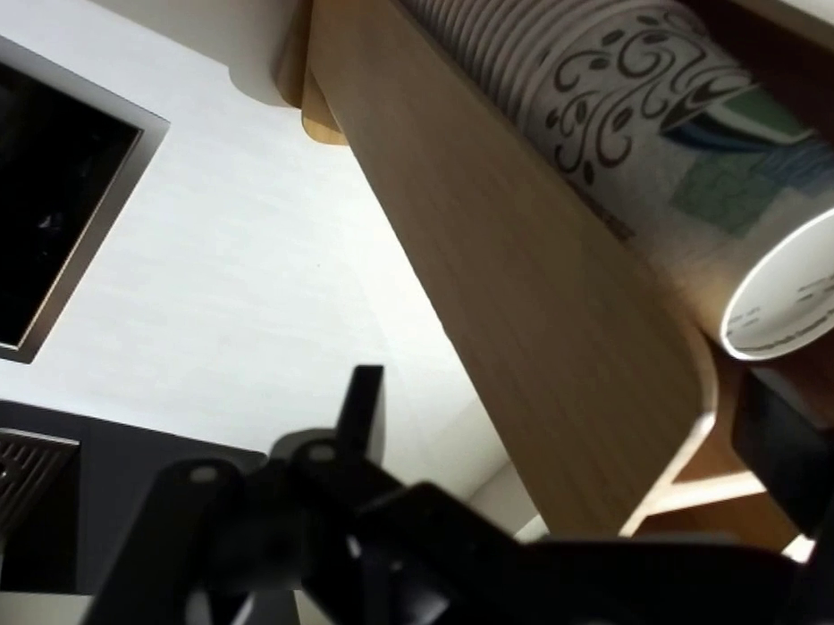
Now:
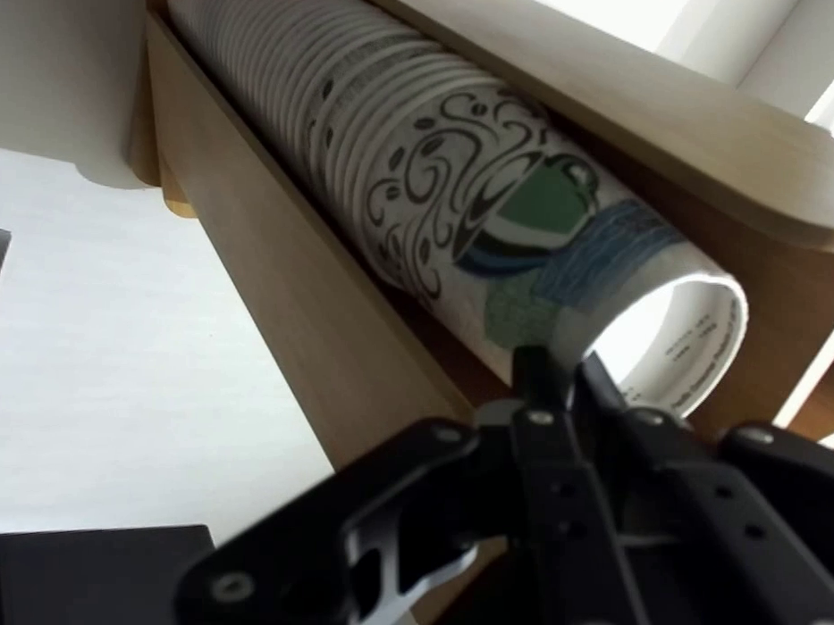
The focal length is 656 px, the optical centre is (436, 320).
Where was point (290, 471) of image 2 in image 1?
hidden
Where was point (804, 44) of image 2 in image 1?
out of view
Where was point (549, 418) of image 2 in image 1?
on the gripper
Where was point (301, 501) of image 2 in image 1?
on the gripper
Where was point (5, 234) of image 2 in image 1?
[165, 124]
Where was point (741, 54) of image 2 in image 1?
out of view
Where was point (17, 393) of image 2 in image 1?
[135, 282]
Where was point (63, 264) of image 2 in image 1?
[206, 165]
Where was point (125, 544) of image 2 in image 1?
[193, 453]
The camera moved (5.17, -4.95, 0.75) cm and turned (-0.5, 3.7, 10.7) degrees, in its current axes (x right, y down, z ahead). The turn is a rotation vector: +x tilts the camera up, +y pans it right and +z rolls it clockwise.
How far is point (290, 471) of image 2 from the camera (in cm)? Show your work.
Match in image 1: hidden, so can't triangulate
Depth by eye ≈ 84.0 cm
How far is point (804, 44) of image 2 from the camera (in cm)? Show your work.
Match in image 1: out of view, so can't triangulate
Depth by eye ≈ 82.6 cm
